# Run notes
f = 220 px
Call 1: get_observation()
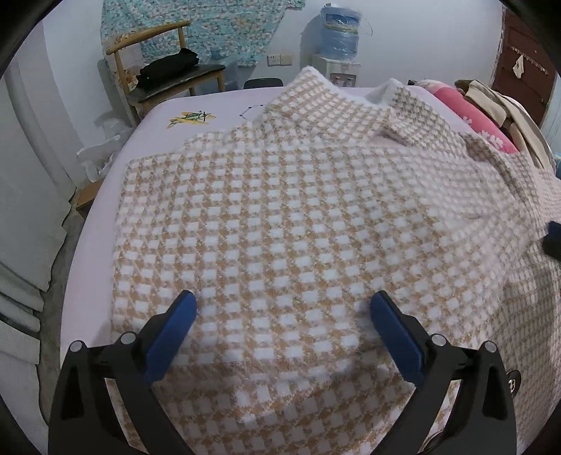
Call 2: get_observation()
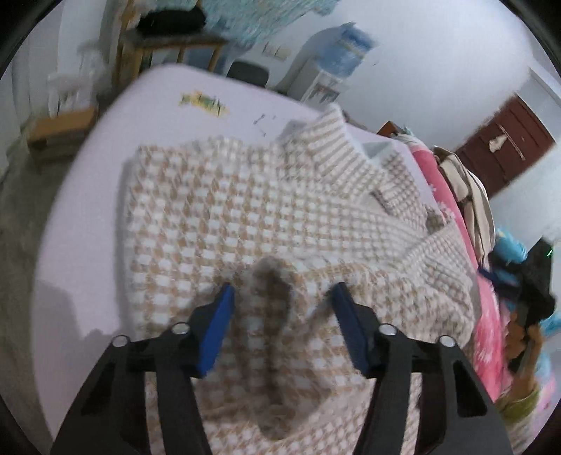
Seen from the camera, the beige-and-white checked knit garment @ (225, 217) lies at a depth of 14.2 cm.
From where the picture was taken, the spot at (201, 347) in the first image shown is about 9.5 cm away.
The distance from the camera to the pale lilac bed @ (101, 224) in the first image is 15.6 cm.
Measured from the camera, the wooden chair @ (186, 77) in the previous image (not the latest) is 63.1 cm away.
